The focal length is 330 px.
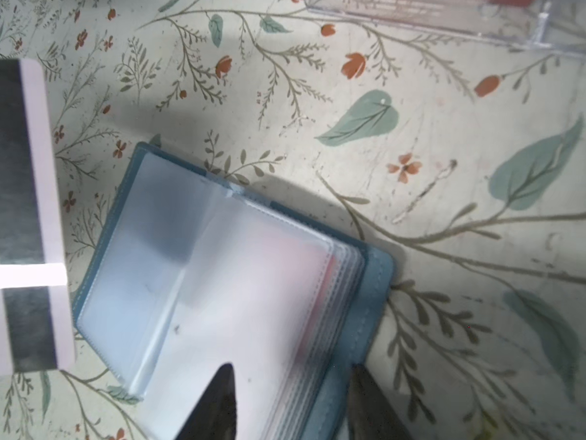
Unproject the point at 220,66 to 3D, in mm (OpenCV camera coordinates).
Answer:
(-40, -80, 178)

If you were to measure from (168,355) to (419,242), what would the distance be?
0.378ft

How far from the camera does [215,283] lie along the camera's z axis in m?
0.142

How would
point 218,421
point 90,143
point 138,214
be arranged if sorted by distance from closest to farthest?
point 218,421 < point 138,214 < point 90,143

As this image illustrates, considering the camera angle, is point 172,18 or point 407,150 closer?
point 407,150

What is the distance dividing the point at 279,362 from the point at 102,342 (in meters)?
0.107

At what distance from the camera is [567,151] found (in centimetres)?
9.8

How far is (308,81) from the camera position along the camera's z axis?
5.84 inches

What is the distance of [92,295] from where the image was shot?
0.185 meters

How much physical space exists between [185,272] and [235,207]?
3.8 centimetres

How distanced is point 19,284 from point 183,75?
0.451ft

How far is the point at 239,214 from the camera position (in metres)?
0.141

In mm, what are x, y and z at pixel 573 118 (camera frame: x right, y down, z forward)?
(86, -29, 98)

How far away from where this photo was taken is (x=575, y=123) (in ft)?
0.321

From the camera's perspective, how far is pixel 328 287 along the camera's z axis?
11.5 cm

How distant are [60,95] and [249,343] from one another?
25.9 centimetres

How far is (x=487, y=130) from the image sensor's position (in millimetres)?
109

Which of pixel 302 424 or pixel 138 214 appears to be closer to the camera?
pixel 302 424

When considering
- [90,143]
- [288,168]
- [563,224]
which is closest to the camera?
[563,224]

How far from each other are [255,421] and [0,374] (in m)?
0.081

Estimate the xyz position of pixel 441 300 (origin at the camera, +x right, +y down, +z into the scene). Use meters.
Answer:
(0.048, 0.024, 0.108)

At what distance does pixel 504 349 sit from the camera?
0.324 ft

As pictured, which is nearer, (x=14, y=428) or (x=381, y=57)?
(x=381, y=57)
